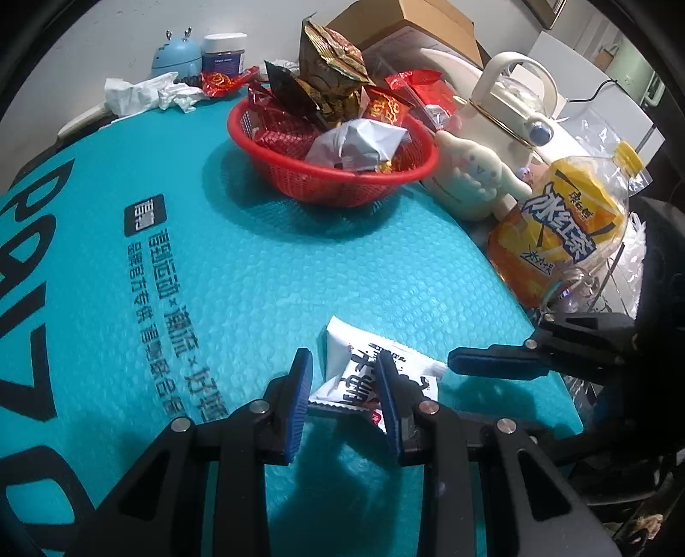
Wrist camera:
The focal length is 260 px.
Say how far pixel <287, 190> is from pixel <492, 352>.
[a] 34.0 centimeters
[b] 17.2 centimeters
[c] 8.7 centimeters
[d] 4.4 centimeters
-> b
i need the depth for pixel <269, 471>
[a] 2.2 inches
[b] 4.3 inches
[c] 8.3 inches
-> b
